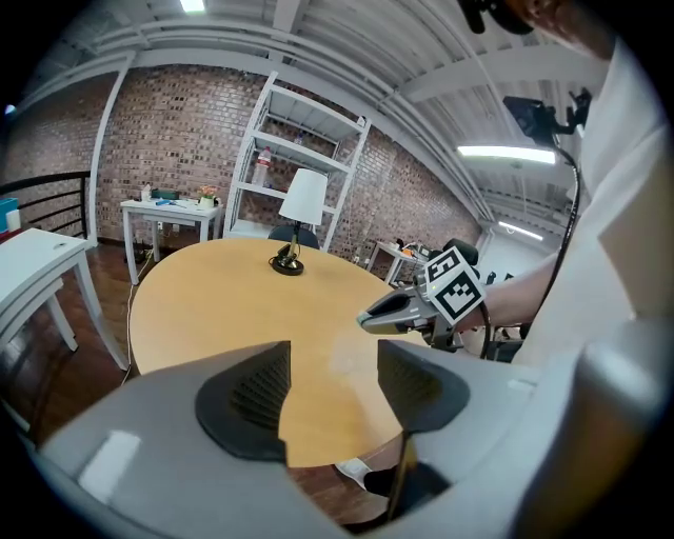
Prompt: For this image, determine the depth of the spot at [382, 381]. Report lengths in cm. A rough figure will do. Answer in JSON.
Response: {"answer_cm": 11}

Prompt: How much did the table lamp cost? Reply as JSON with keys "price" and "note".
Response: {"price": null, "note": "can't tell the price from the photo"}

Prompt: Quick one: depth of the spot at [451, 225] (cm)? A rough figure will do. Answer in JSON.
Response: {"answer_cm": 367}

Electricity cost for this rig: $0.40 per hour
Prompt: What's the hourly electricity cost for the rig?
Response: It's $0.40 per hour.

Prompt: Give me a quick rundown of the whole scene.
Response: A gripper's two dark jaws reach over a round wooden table with a white-shaded lamp near its far edge. On the right, a person's arm is next to a second gripper-like device with black-and-white markers on it. Behind are a white shelf, a few side tables and a brick wall.

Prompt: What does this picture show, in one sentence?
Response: A wide-angle view from a gripper over a round wooden table with a lamp on it, in a room with brick walls.

